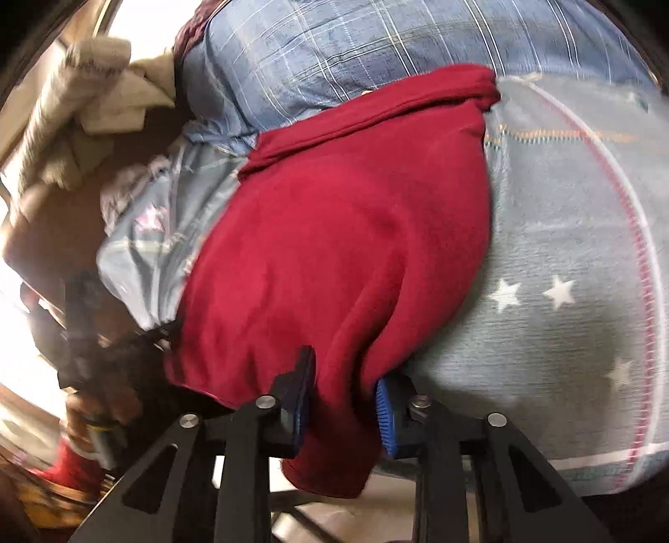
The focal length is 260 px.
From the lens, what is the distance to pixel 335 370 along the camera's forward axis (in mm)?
96

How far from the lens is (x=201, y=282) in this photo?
0.808ft

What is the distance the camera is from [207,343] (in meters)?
0.212

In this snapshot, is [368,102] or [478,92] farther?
[368,102]

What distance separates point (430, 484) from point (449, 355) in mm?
82

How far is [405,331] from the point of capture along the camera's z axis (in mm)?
97

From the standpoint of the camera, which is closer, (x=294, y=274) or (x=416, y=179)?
(x=416, y=179)

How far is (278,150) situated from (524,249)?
326mm

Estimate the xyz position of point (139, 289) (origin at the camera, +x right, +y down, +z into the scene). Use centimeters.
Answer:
(-37.5, 1.8, 37.5)

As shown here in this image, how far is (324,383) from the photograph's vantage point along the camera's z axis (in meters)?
0.095

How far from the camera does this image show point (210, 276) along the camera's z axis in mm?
240

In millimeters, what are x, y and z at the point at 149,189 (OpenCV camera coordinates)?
(-489, -235, 498)

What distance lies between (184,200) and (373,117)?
0.435 m

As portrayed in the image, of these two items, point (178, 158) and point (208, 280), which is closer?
point (208, 280)

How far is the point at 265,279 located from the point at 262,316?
0.028 meters

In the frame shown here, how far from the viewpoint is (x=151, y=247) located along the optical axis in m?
0.398

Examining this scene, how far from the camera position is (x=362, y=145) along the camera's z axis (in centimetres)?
20.8
